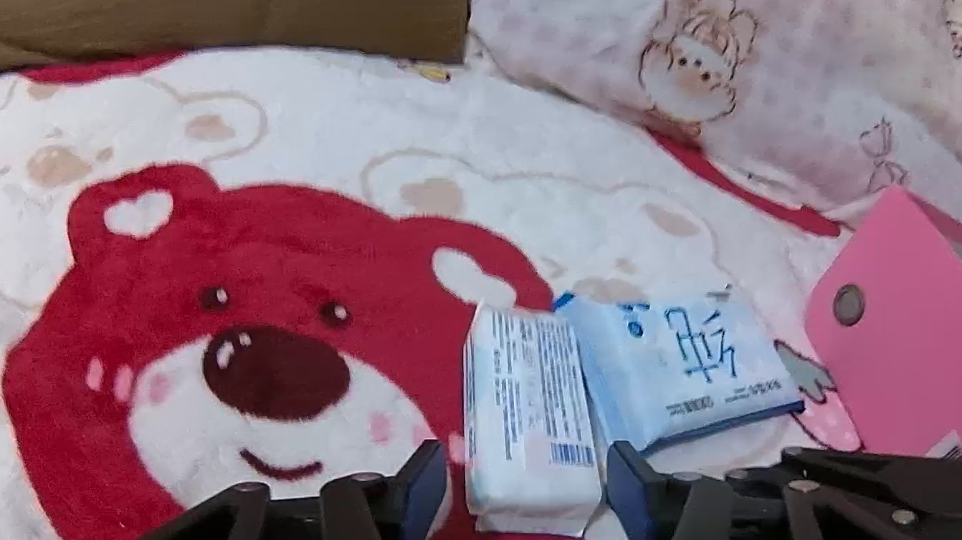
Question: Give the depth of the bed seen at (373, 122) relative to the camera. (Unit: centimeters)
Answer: 29.5 cm.

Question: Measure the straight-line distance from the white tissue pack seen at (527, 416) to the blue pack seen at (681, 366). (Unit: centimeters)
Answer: Roughly 8.1 cm.

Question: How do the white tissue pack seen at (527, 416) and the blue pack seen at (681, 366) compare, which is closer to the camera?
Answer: That's the white tissue pack.

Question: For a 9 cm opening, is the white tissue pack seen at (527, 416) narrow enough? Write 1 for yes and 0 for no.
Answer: 1

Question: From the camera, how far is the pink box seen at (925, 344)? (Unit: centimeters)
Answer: I'd say 21.9 cm.

